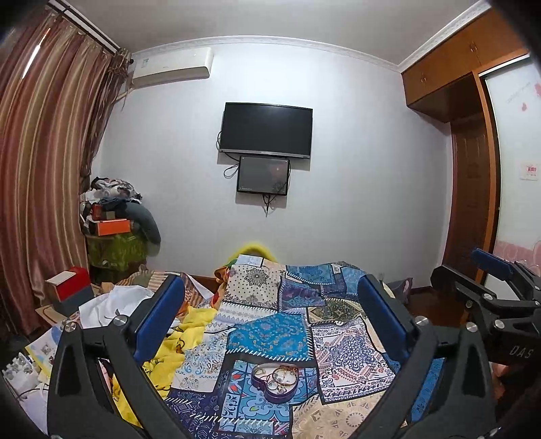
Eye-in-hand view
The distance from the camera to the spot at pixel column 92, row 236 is 116 cm.
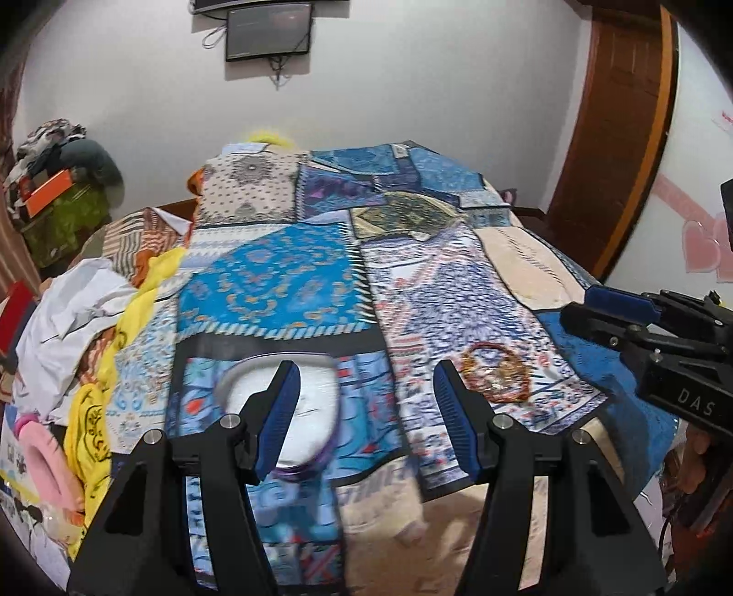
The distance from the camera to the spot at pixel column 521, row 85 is 122 cm.
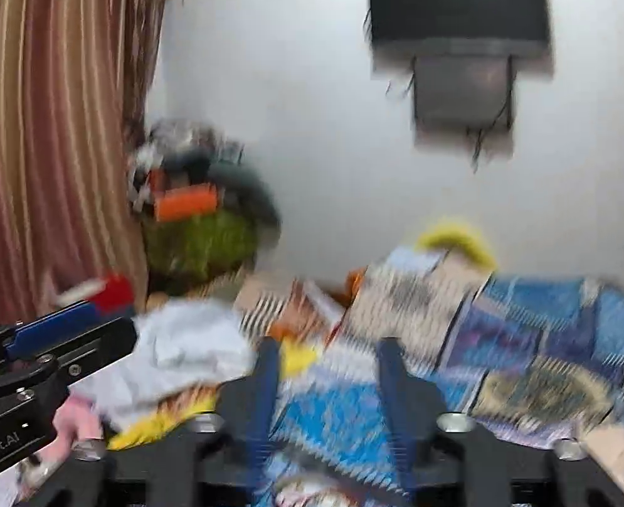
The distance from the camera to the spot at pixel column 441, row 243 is 159 cm.
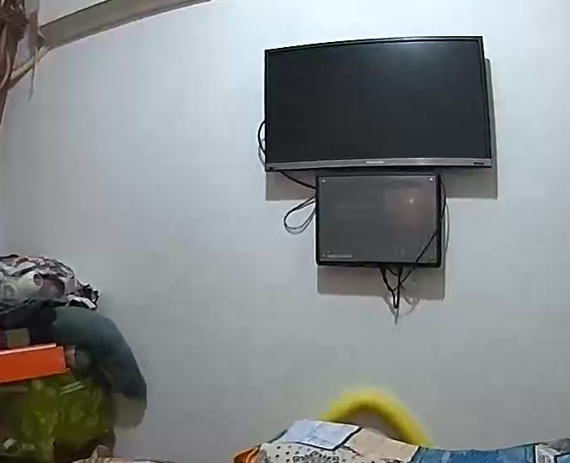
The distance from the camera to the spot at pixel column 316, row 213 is 168 cm.
